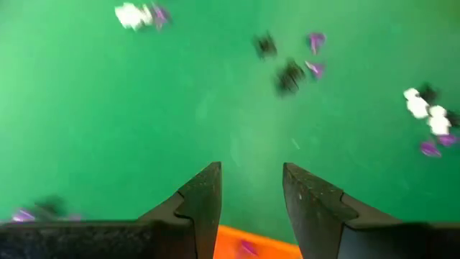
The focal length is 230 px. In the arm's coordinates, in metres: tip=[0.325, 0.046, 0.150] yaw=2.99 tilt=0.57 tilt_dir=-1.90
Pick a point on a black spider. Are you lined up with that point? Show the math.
Black spider: at (266, 47)
Where the gripper would land: (227, 177)
Gap right in the image: about 0.048 m
Gap up in the image: about 0.157 m
Image right, in the arm's axes = (cos(yaw), sin(yaw)) = (cos(2.99), sin(2.99)) = (-0.989, 0.151)
Image up, in the arm's axes = (-sin(yaw), cos(yaw)) = (-0.151, -0.989)
Move = gap right * image right + gap up * image up = 0.048 * (-0.989, 0.151) + 0.157 * (-0.151, -0.989) = (-0.071, -0.148) m
Target = tip + move = (0.325, 0.046) + (-0.071, -0.148) = (0.254, -0.102) m
Length of the move = sqrt((-0.071)^2 + (-0.148)^2) = 0.164 m
Lined up (within 0.02 m)? 0.164 >= 0.02, so no
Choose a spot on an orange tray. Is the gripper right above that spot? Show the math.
Orange tray: at (240, 244)
Where the gripper would land: (227, 177)
Gap right in the image: about 0.014 m
Gap up in the image: about -0.071 m
Image right, in the arm's axes = (cos(yaw), sin(yaw)) = (cos(2.99), sin(2.99)) = (-0.989, 0.151)
Image up, in the arm's axes = (-sin(yaw), cos(yaw)) = (-0.151, -0.989)
Move = gap right * image right + gap up * image up = 0.014 * (-0.989, 0.151) + (-0.071) * (-0.151, -0.989) = (-0.003, 0.072) m
Target = tip + move = (0.325, 0.046) + (-0.003, 0.072) = (0.322, 0.118) m
Length of the move = sqrt((-0.003)^2 + 0.072^2) = 0.072 m
Lined up (within 0.02 m)? 0.072 >= 0.02, so no
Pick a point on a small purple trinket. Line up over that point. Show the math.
Small purple trinket: at (317, 37)
Where the gripper would land: (227, 177)
Gap right in the image: about 0.116 m
Gap up in the image: about 0.176 m
Image right, in the arm's axes = (cos(yaw), sin(yaw)) = (cos(2.99), sin(2.99)) = (-0.989, 0.151)
Image up, in the arm's axes = (-sin(yaw), cos(yaw)) = (-0.151, -0.989)
Move = gap right * image right + gap up * image up = 0.116 * (-0.989, 0.151) + 0.176 * (-0.151, -0.989) = (-0.141, -0.157) m
Target = tip + move = (0.325, 0.046) + (-0.141, -0.157) = (0.184, -0.111) m
Length of the move = sqrt((-0.141)^2 + (-0.157)^2) = 0.211 m
Lined up before moving (within 0.02 m)? 0.211 >= 0.02, so no
